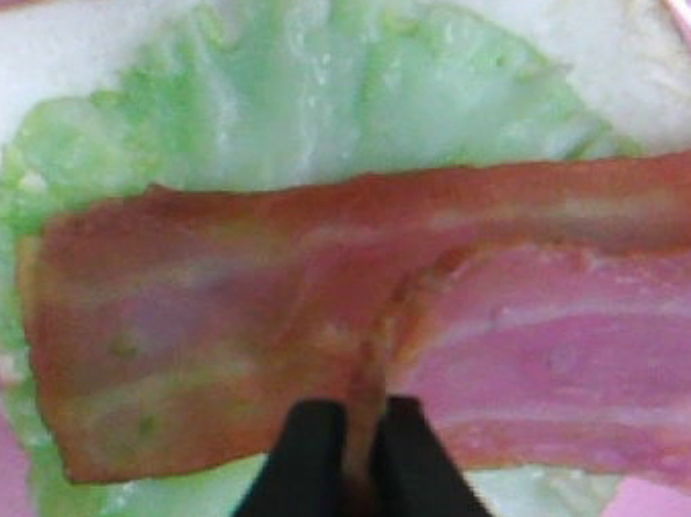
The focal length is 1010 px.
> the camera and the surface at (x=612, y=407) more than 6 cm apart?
yes
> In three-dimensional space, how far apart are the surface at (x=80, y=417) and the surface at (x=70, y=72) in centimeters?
Approximately 5.4 cm.
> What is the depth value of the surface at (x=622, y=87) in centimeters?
Maybe 17.8 cm.
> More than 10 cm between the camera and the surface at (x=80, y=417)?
yes
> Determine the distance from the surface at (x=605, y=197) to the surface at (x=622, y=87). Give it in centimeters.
Roughly 2.3 cm.
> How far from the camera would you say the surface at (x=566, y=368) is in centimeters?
Its depth is about 15.0 cm.
